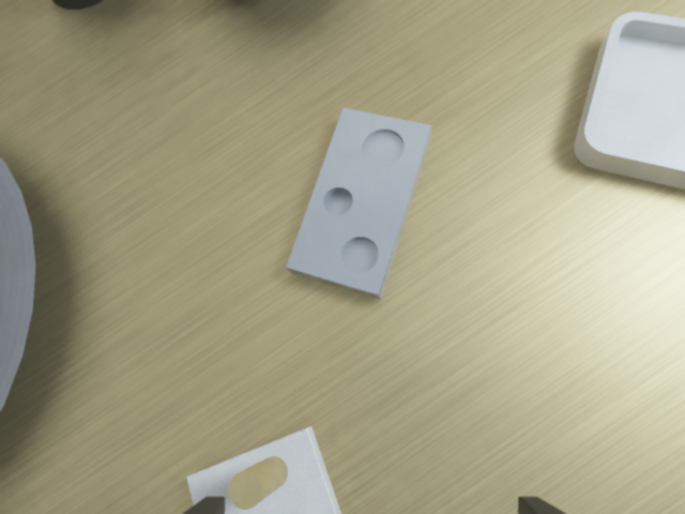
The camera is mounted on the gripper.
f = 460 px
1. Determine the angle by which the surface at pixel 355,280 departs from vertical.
90 deg
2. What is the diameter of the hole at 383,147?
0.8 in
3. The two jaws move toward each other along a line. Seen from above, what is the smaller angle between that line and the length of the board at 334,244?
72 deg
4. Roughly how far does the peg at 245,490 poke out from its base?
1.4 in
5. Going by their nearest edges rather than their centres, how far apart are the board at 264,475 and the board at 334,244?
2.6 in
